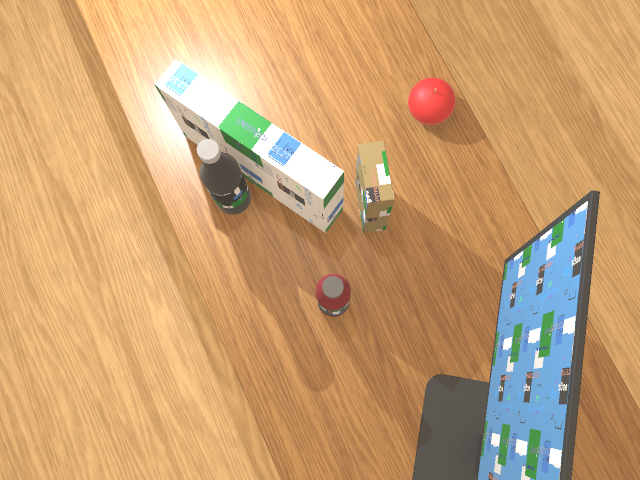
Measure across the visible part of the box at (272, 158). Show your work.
True size ≈ 33.5 cm
Edges: (158, 80), (342, 207)
Size in pixels = √((342 − 158)² + (207 − 80)²) = 224 px
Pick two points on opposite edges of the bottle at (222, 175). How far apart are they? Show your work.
True size ≈ 5.6 cm
Edges: (205, 184), (239, 167)
Size in pixels = √((239 − 205)² + (184 − 167)²) = 38 px
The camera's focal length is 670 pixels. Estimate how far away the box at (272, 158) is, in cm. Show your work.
Distance from the camera = focal length × true size / size in pixels = 670 × 33.5 / 224 = 100.2 cm
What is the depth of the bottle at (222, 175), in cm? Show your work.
Distance from the camera = focal length × true size / size in pixels = 670 × 5.6 / 38 = 98.7 cm
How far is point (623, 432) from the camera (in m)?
1.04
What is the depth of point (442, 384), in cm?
104.9
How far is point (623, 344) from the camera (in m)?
1.75
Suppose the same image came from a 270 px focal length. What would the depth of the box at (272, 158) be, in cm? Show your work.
Distance from the camera = focal length × true size / size in pixels = 270 × 33.5 / 224 = 40.4 cm
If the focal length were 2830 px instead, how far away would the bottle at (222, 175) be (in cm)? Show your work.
Distance from the camera = focal length × true size / size in pixels = 2830 × 5.6 / 38 = 417.1 cm
